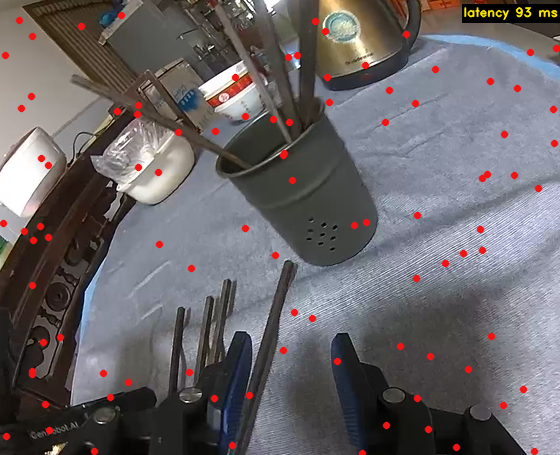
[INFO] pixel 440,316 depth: 14.3 cm
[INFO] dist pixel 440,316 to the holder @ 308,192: 10.5 cm
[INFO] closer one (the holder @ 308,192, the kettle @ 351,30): the holder
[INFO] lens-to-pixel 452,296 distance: 14.6 cm
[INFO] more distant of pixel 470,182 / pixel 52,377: pixel 52,377
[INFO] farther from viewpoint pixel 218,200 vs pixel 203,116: pixel 203,116
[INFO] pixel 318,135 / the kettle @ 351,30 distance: 30.3 cm
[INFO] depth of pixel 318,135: 15.8 cm
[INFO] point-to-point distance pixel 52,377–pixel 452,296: 64.0 cm
